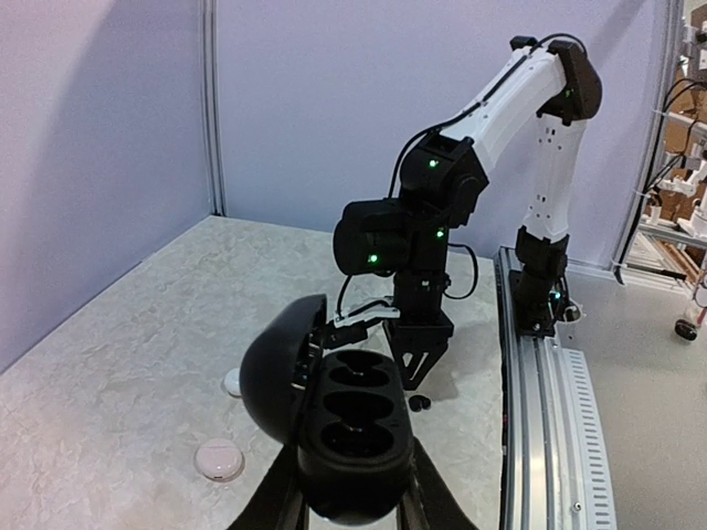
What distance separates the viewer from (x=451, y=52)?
65.4 cm

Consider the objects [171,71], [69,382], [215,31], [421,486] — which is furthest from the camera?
[215,31]

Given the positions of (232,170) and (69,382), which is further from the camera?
(232,170)

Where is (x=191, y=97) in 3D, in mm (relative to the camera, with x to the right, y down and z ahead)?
(-379, -388, 786)

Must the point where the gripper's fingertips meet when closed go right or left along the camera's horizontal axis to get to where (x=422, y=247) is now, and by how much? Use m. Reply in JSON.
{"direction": "right", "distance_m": 0.074}

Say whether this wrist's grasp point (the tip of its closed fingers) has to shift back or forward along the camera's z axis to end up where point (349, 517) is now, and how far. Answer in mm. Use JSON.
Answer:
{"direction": "back", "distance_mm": 23}

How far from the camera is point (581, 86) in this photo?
1.204 ft

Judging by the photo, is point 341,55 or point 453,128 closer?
point 453,128

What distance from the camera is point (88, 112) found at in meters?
0.519

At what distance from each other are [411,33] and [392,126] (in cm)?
20.5

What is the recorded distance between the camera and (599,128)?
0.627m

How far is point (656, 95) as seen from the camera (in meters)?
0.542

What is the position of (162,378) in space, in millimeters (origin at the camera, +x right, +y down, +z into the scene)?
(-253, 159, 448)

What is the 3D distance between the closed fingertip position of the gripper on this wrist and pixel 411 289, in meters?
0.314

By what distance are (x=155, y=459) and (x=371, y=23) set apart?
0.826m

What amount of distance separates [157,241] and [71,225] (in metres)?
0.245

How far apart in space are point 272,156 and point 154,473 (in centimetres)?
73.6

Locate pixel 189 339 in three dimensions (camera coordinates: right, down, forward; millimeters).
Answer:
(-242, 119, 521)

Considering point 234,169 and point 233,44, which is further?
point 234,169

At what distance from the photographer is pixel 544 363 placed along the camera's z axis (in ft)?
1.615

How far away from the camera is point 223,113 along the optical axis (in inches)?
33.90

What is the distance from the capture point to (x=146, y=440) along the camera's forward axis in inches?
14.20

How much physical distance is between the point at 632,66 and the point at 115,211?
107.8 cm

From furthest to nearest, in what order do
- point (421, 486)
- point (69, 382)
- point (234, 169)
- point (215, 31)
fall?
point (234, 169) → point (215, 31) → point (69, 382) → point (421, 486)

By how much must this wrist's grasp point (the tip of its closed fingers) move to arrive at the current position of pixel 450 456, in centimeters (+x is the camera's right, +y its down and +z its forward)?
(11.1, 16.6, 27.8)

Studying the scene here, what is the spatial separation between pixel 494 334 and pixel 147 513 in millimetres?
532

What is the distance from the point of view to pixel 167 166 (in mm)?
761
